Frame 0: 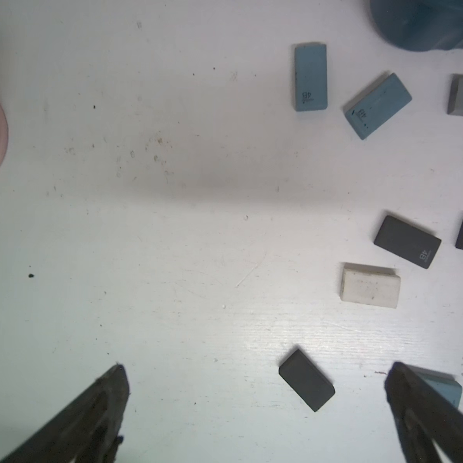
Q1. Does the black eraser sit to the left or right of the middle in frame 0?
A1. Right.

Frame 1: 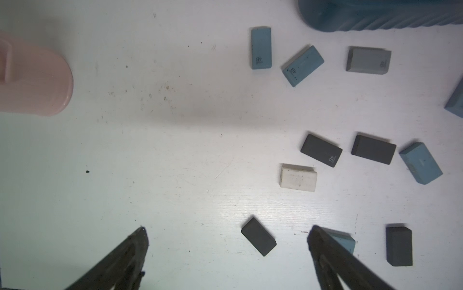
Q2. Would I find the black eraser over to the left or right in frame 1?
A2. Right.

